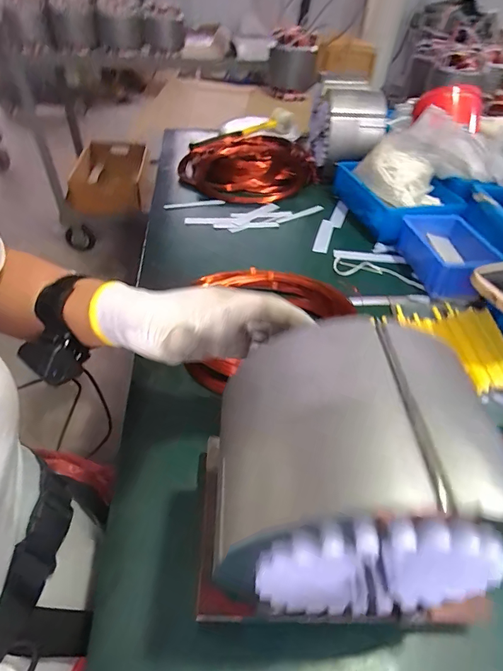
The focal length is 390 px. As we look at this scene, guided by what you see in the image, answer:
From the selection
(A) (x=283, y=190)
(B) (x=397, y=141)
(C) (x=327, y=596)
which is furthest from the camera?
(A) (x=283, y=190)

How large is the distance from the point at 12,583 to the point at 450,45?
1734 millimetres

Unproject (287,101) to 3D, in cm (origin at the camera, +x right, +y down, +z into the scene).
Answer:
(11.9, -76.7, 128.2)

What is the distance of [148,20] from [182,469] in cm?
182.0

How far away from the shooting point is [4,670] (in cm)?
27.2

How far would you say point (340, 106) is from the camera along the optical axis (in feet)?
2.404

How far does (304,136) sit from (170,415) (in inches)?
33.51

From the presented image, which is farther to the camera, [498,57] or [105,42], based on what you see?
[105,42]

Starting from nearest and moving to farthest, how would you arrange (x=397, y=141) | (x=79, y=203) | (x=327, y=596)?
(x=327, y=596) < (x=397, y=141) < (x=79, y=203)

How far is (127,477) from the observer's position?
350 millimetres

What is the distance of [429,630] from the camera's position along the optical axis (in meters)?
0.275

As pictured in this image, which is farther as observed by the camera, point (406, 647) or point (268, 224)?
point (268, 224)

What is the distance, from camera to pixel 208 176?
2.604ft

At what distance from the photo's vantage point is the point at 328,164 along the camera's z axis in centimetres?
79.4

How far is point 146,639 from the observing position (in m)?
0.265

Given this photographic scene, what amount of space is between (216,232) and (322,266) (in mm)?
190

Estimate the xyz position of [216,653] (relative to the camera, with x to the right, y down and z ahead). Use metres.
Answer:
(-0.024, 0.216, 0.265)

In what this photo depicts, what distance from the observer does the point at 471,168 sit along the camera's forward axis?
2.111ft

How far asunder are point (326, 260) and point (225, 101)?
0.971 m

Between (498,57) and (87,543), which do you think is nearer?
(87,543)

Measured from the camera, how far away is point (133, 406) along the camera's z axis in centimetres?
40.3

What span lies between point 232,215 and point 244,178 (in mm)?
142

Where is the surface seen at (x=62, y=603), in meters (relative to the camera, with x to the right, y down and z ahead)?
(-0.152, 0.215, 0.313)
